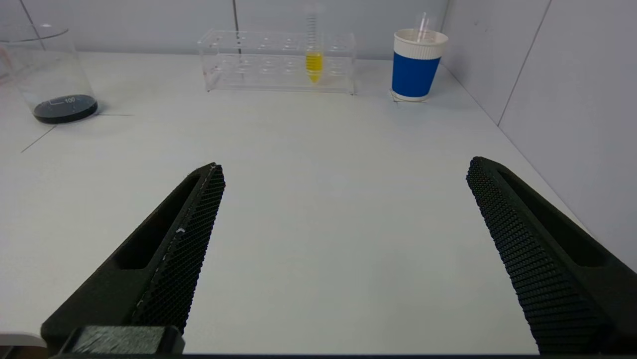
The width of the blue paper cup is 6 cm.
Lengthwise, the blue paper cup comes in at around 9 cm.
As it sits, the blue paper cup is 9 cm tall.
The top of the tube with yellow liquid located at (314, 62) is 8 cm above the tabletop.
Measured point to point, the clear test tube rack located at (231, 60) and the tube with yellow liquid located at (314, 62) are 17 cm apart.
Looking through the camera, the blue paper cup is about 46 cm away.
